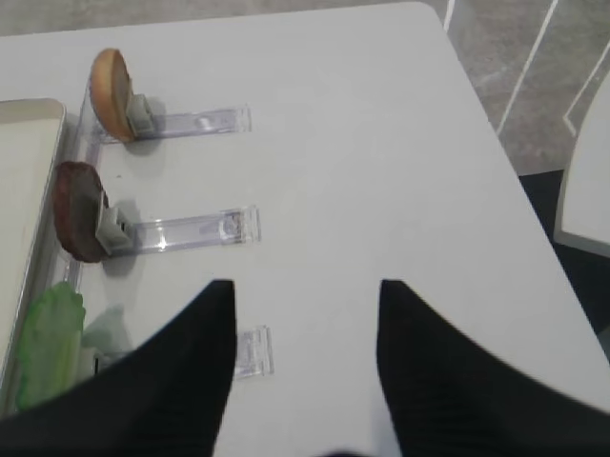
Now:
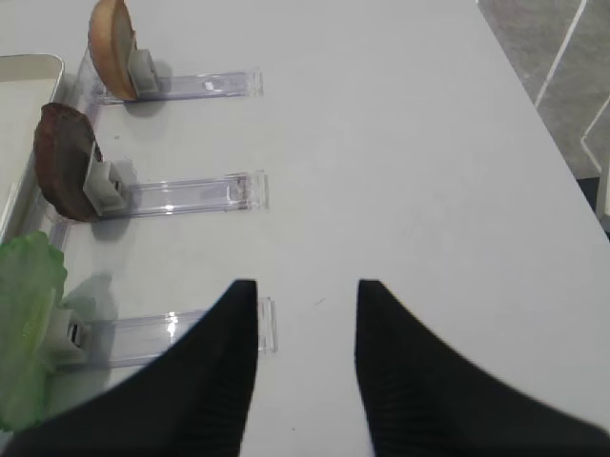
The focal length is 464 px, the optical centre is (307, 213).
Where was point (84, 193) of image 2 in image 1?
[96, 239]
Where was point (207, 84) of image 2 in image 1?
[200, 120]
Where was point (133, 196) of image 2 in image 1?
[138, 234]
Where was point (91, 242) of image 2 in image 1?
[103, 279]
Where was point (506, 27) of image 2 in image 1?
[484, 19]
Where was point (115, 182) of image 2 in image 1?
[122, 223]
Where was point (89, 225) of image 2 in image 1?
[100, 263]
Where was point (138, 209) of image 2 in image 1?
[143, 247]
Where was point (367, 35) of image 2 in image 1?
[345, 66]
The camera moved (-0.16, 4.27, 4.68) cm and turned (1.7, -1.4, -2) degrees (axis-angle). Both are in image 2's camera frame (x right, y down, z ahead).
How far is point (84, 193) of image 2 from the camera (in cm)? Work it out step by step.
Match in image 1: (96, 239)
Lens distortion: small
With the camera's turn undone = (96, 239) rotated by (-1.7, 1.4, 2) degrees = (108, 245)
Shift in y = 245 - 193 = 52 px
Pixels from centre = 245 - 213 = 32 px
Depth = (focal length · move down - pixels from centre · move ahead) / shift = (464 · 4.27 - 32 · 4.68) / 52 = (1981.28 - 149.76) / 52 = 1831.52 / 52 = 35.2 cm
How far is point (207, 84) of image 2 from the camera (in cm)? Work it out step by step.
Match in image 1: (200, 120)
Lens distortion: small
With the camera's turn undone = (200, 120) rotated by (-1.7, 1.4, 2) degrees = (215, 131)
Shift in y = 131 - 84 = 47 px
Pixels from centre = 131 - 213 = -82 px
Depth = (focal length · move down - pixels from centre · move ahead) / shift = (464 · 4.27 - (-82) · 4.68) / 47 = (1981.28 - (-383.76)) / 47 = 2365.04 / 47 = 50.3 cm
